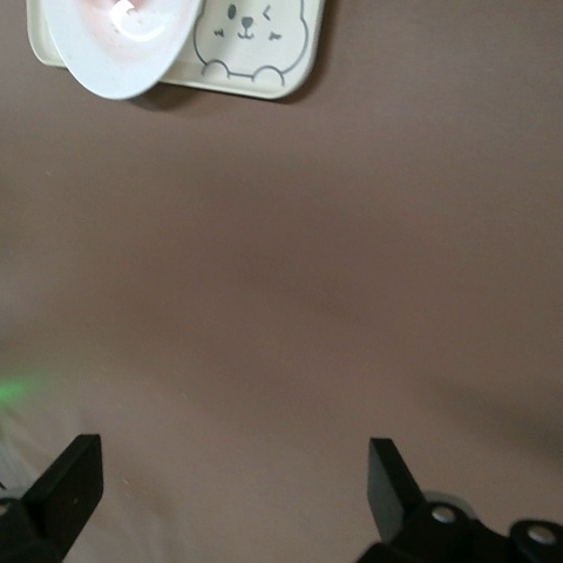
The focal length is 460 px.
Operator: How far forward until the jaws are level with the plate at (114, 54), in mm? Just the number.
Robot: 298
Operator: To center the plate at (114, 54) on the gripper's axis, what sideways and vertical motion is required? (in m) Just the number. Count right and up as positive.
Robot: (-0.134, 0.246)
